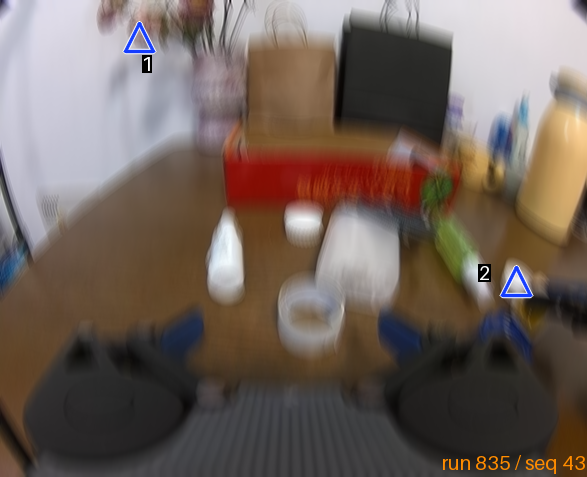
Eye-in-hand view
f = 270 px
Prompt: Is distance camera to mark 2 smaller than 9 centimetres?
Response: No

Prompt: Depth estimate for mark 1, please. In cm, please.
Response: 36.2 centimetres

